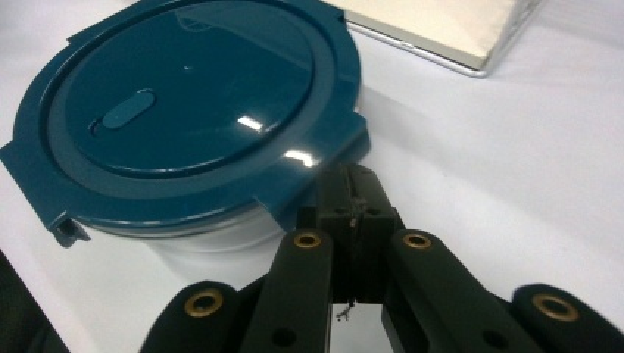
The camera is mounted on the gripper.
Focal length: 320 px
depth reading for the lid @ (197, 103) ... 11.3 cm
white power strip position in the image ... not in frame
